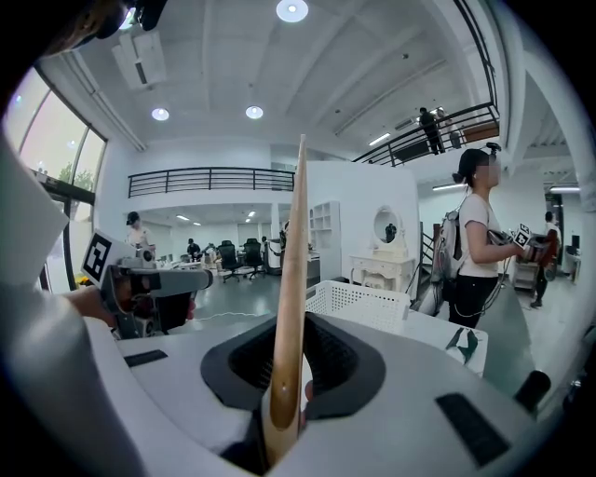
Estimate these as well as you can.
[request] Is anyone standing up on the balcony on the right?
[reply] Yes, there are people standing up on the balcony.
[request] 5.1 meters — is the spot at pixel 271,250 closer than that to the camera? Return a boolean.
[reply] true
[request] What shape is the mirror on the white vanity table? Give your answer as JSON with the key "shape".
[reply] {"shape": "oval"}
[request] In this picture, how far from the camera is the white perforated plastic basket @ 358,303?
[reply] 0.52 meters
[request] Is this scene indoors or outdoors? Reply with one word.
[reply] Indoors
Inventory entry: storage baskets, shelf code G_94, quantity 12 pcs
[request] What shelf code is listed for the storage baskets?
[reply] The storage baskets are listed under shelf code G_94.
